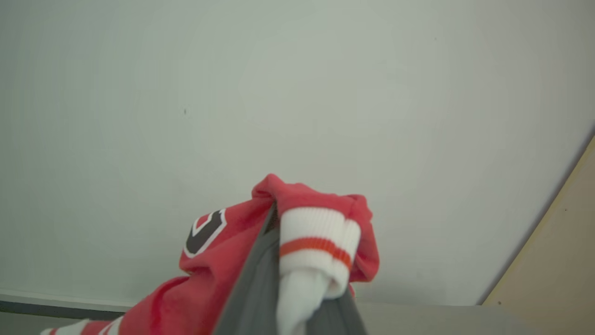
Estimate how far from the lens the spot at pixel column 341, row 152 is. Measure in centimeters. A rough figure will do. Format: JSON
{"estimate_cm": 56}
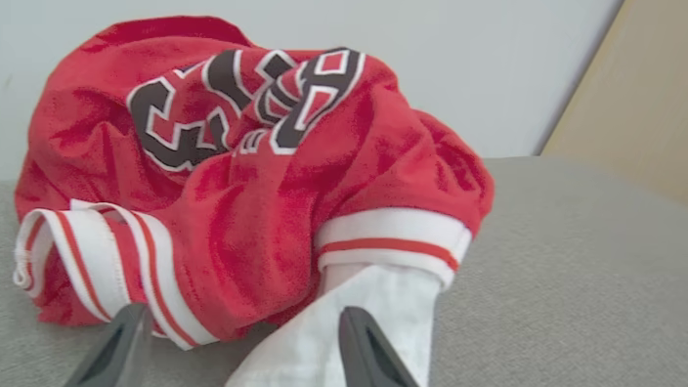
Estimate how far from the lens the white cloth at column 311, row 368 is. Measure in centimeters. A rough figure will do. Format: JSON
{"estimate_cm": 16}
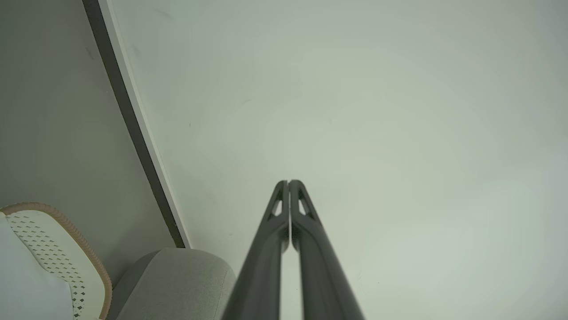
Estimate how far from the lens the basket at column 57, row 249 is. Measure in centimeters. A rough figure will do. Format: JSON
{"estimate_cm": 37}
